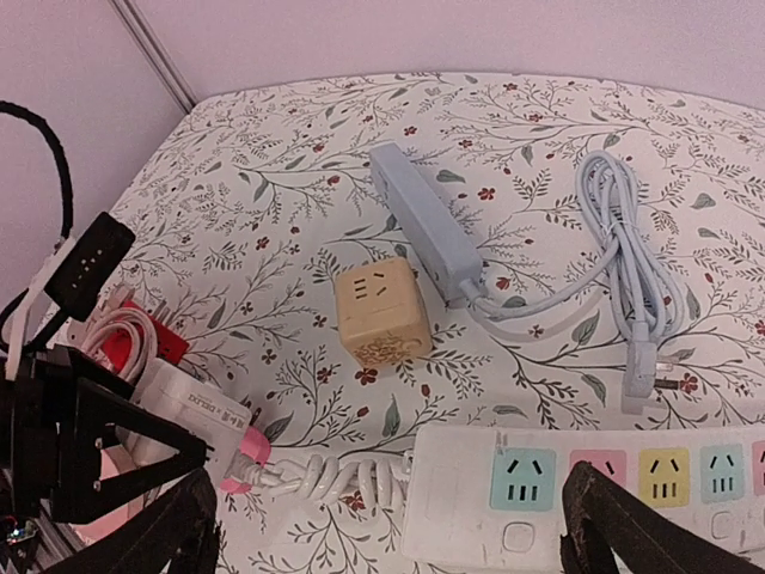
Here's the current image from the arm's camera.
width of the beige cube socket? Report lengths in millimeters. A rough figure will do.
~58 millimeters.
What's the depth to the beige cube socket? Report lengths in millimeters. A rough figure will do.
~261 millimeters.
